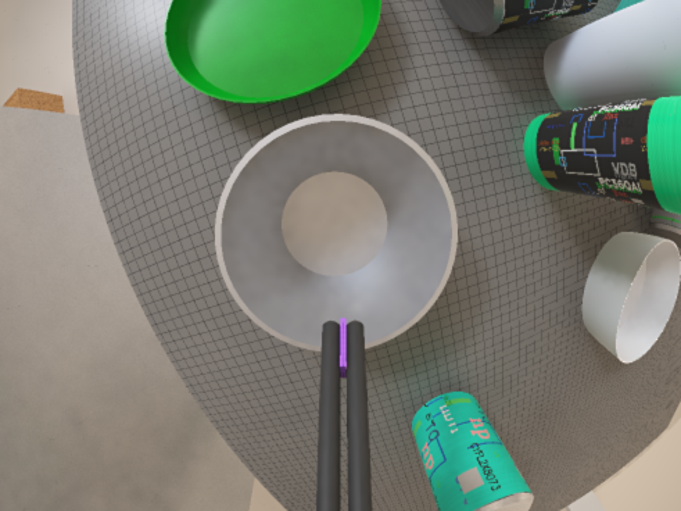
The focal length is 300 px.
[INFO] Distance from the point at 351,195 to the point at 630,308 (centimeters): 33.8
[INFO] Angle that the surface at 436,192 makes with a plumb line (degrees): 13
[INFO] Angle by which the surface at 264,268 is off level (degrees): 64
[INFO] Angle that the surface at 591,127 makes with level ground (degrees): 90
